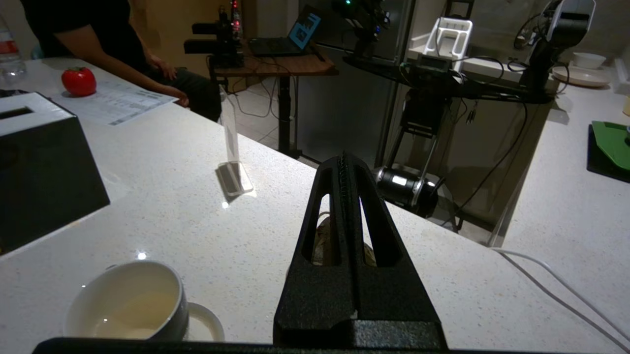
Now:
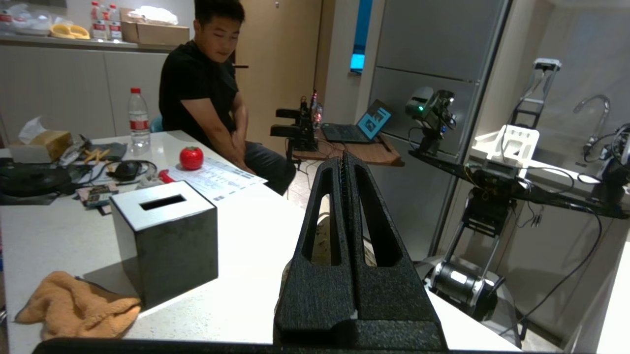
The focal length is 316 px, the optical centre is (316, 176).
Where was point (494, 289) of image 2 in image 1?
[435, 189]
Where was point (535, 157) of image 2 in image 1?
[470, 53]
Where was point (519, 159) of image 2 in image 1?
[452, 52]
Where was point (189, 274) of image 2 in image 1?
[64, 203]
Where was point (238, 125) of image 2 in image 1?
[144, 46]
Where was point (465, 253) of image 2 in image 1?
[409, 160]
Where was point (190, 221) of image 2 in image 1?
[37, 135]
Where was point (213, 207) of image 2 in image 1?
[72, 118]
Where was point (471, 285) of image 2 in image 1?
[411, 186]
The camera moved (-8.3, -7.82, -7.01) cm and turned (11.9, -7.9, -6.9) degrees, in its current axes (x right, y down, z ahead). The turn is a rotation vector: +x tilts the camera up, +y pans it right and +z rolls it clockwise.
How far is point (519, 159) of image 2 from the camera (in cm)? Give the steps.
In image 1: (452, 52)
Lens distortion: small
Corrected for the turn = (452, 52) rotated by (-11.9, 7.9, 6.9) degrees = (509, 136)
Shift in y = 136 − 159 = -23 px
Pixels from centre = 136 − 176 = -40 px
Depth = (focal length × move down − pixels from centre × move ahead) / shift = (316 × (-7.82) − (-40) × (-7.01)) / (-23) = (-2471.12 − 280.4) / (-23) = -2751.52 / (-23) = 119.6 cm
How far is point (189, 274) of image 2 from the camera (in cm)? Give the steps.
In image 1: (64, 203)
Lens distortion: small
Corrected for the turn = (64, 203) rotated by (-11.9, 7.9, 6.9) degrees = (118, 239)
Shift in x = 118 − 189 = -71 px
Pixels from centre = 118 − 316 = -198 px
Depth = (focal length × move right − pixels from centre × move ahead) / shift = (316 × (-8.3) − (-198) × (-7.01)) / (-71) = (-2622.8 − 1387.98) / (-71) = -4010.78 / (-71) = 56.5 cm
